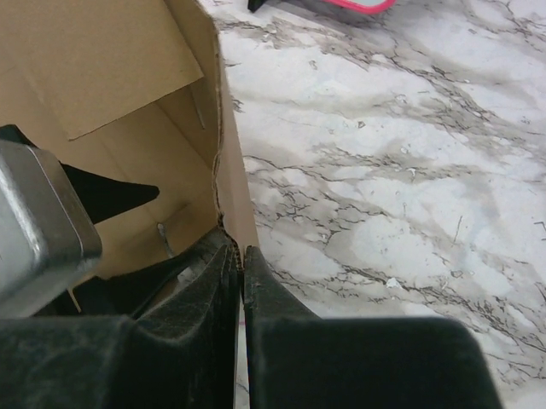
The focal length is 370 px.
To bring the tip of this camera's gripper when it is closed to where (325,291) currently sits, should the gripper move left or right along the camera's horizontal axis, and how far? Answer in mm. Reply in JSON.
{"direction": "right", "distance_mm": 48}

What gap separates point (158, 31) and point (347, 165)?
7.78 inches

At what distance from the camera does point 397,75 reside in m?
0.333

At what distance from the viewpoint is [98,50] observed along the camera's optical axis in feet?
0.397

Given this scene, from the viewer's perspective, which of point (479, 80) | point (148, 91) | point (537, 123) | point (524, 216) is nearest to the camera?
point (148, 91)

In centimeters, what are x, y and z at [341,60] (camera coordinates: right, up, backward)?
(6.3, 13.4, -34.6)

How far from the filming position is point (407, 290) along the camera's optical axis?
0.252 meters

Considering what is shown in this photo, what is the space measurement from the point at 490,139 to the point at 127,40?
0.928 ft

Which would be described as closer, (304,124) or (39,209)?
(39,209)

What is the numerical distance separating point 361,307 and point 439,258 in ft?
0.215

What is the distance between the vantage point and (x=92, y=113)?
119 millimetres

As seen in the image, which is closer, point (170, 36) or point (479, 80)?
point (170, 36)

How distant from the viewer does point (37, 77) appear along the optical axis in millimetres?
115

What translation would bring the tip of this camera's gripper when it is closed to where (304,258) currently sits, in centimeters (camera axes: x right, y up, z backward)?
(3.4, -1.9, -11.7)

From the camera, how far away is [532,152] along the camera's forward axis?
293 mm

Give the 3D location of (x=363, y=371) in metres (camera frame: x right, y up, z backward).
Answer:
(0.007, -0.014, -0.031)

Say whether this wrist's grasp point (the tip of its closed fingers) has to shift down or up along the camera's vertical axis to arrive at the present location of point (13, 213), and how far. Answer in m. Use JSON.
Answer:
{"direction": "up", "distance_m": 0.018}

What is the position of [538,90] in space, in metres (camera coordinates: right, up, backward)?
(0.222, 0.095, -0.317)

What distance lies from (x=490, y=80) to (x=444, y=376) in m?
0.362

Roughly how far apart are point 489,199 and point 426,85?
114mm

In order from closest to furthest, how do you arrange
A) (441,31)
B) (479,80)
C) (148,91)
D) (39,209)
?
(39,209)
(148,91)
(479,80)
(441,31)

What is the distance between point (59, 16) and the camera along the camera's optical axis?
0.119m

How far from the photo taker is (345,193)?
11.25 inches

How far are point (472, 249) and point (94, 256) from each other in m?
0.245

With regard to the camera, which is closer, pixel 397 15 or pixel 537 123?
pixel 537 123

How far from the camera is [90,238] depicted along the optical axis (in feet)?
0.363

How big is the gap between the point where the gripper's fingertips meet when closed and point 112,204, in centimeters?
11.5
